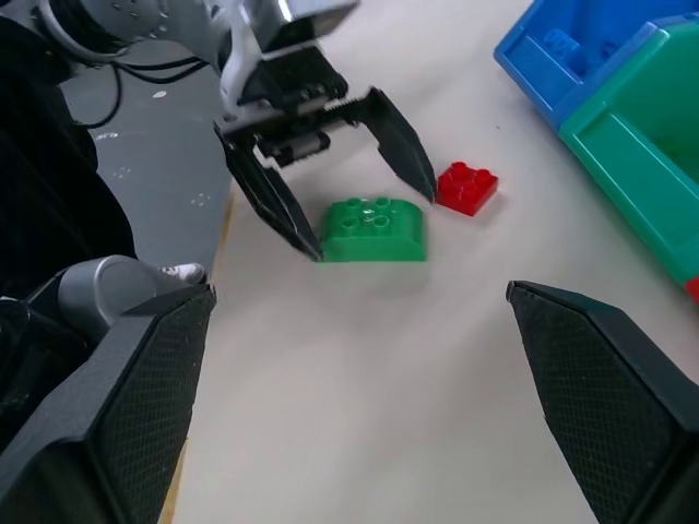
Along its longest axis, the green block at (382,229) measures 2.2 inches.
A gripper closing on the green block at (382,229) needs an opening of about 1.4 inches.
